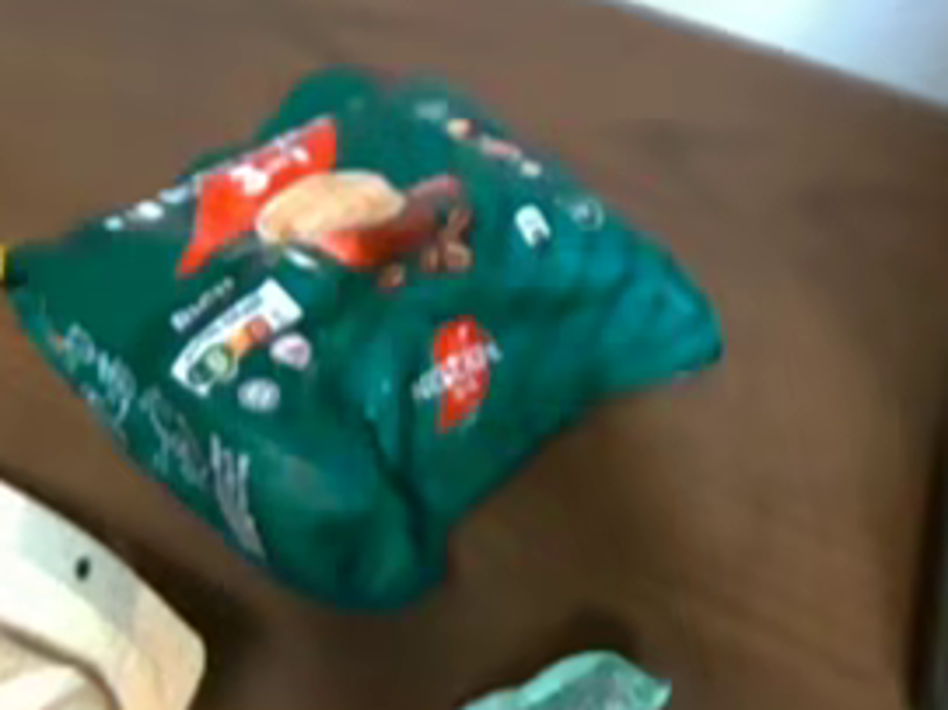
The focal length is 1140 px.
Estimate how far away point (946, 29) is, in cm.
59.1
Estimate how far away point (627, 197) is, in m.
0.553
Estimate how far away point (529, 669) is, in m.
0.417
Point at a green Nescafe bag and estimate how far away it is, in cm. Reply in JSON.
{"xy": [365, 306], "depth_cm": 40.1}
